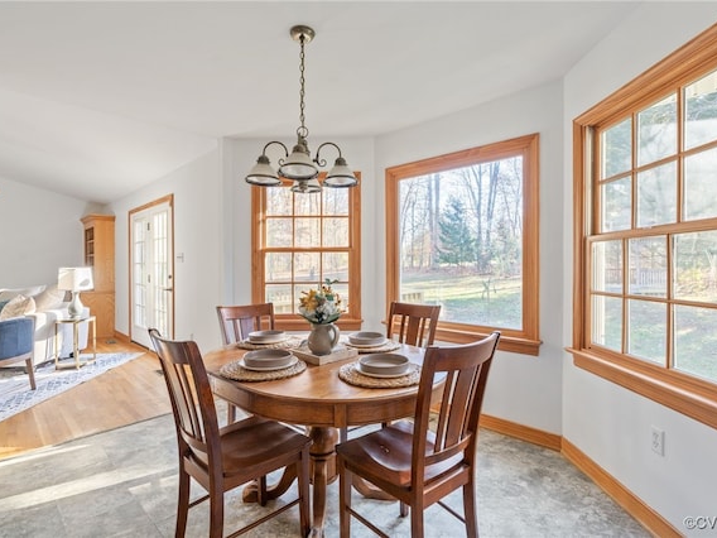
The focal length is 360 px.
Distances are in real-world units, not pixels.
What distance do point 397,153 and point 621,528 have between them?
2.89 m

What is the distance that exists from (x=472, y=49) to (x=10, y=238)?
311 inches

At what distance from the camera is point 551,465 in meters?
2.21

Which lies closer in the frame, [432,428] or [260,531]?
[260,531]

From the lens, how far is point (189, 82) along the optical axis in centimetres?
250

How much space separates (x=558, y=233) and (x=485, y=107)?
1090 mm

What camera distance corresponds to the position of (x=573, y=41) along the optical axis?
199 centimetres

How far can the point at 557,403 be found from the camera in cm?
240

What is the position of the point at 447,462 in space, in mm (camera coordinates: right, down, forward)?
(355, 774, 1436)

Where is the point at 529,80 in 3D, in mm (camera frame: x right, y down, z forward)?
(1138, -1256, 2398)

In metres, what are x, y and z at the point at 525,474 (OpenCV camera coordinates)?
(0.98, 1.21, 2.12)

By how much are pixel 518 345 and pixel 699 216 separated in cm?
131

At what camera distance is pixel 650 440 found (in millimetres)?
1691

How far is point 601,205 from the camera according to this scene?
216cm

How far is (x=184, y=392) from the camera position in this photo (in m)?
1.38

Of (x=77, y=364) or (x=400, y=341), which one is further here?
(x=77, y=364)

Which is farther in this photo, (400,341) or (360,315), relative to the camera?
(360,315)

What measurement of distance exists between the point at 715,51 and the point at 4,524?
12.4ft

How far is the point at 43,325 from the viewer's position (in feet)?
13.7

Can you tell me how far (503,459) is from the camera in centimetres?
229

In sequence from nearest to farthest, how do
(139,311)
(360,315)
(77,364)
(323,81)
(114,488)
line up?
1. (114,488)
2. (323,81)
3. (360,315)
4. (77,364)
5. (139,311)

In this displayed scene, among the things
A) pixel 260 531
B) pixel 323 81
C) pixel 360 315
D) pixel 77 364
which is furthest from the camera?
pixel 77 364

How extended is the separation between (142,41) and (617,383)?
10.5ft
